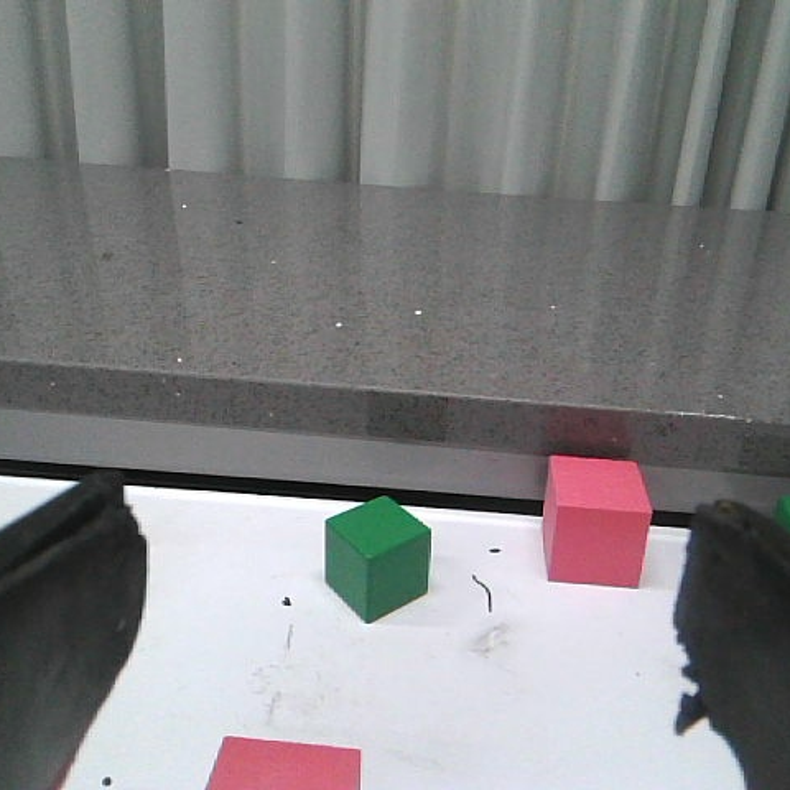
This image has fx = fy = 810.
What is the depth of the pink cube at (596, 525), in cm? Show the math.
Real span ≈ 8.2 cm
Opposite edges: (591, 584), (602, 459)
Span in the image = √((602 − 591)² + (584 − 459)²) = 125 px
Depth = focal length × real span / span in the image = 810 × 8.2 / 125 = 53.1 cm
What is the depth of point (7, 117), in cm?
115.7
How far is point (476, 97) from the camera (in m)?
1.114
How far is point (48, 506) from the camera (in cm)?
8.6
